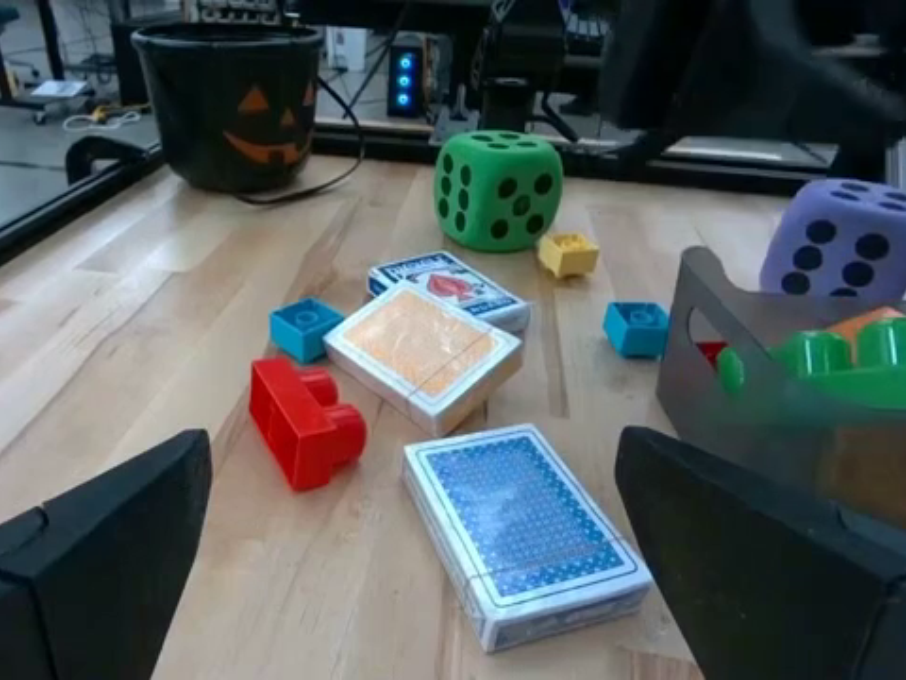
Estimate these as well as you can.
**From the camera's view, which side of the gripper is the yellow block at column 567, row 248 on, left or right?**
right

**If a sideways scanning beam hits the blue block at column 302, row 322 after the green die at column 499, row 172, is it travelling toward the right or left?**
left

**If this photo is mirrored horizontally, which side of the yellow block at column 567, row 248 will the blue block at column 302, row 322 be on, right or left?**
right

**Suppose the red block at column 310, row 425 and the green block at column 901, row 378 trade spots. Would the red block at column 310, row 425 then be the one farther left in the image?**
no

**If I'm facing the camera, should I look to my right or left of the green die at column 499, row 172 to find the red block at column 310, row 425?**
right

**Which side of the green block at column 901, row 378 do I nudge, right or left, so it ends up closer to the middle of the image?**
right

